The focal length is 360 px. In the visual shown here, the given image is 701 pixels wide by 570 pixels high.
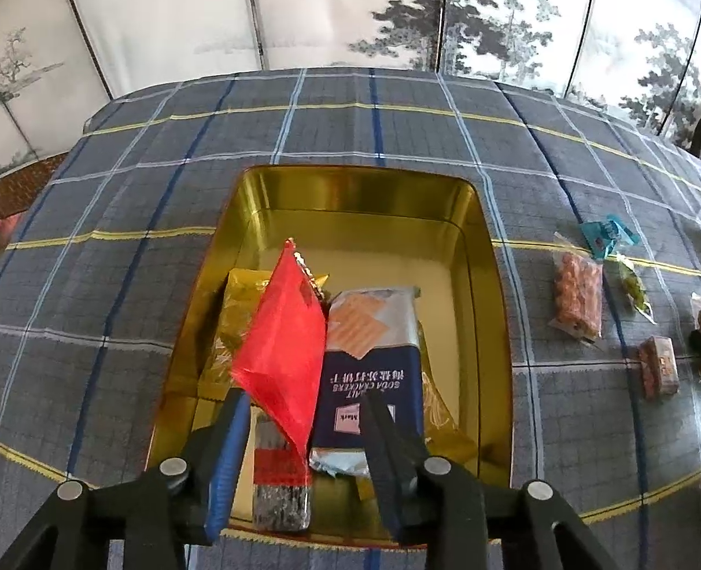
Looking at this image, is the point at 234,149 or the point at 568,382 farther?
the point at 234,149

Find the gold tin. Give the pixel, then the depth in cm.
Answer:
[486, 239], 22.0 cm

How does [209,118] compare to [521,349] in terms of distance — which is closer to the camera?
[521,349]

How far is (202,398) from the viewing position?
199 millimetres

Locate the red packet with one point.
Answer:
(286, 343)

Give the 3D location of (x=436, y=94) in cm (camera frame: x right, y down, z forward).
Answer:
(12.6, -26.4, 43.5)

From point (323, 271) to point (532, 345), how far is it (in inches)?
6.38

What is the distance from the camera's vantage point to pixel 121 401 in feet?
0.64

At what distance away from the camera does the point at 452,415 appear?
0.663 ft

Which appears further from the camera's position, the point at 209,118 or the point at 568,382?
the point at 209,118

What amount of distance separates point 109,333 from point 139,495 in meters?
0.22

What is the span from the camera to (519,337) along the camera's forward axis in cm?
23.2

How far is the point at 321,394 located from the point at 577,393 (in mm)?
183

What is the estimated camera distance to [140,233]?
11.11 inches

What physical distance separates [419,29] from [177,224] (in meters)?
0.86

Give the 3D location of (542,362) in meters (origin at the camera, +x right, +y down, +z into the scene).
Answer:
(0.137, 0.051, 0.221)

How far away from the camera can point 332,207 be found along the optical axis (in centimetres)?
28.5

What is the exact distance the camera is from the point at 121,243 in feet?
0.90

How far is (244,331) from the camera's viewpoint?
0.713 ft
